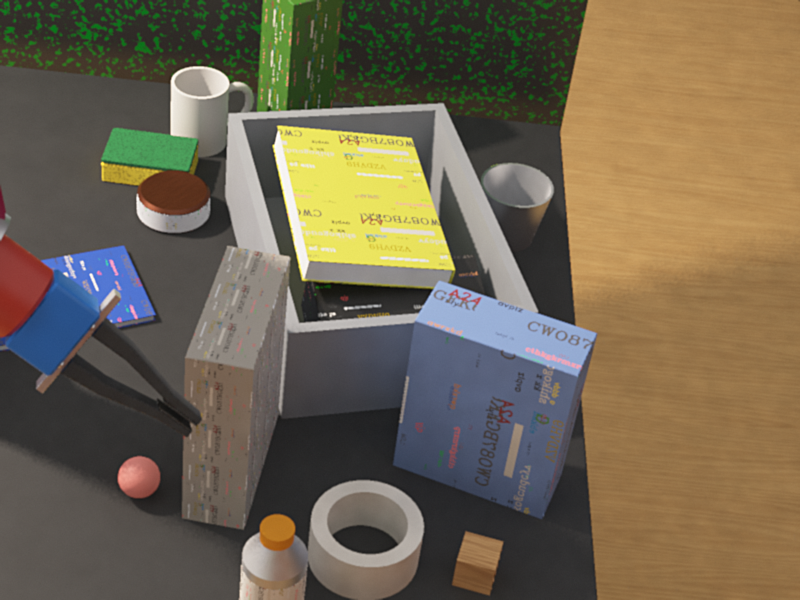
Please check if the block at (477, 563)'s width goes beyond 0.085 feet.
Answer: yes
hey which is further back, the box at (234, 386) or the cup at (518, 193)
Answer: the cup
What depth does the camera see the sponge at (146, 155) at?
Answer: 6 feet
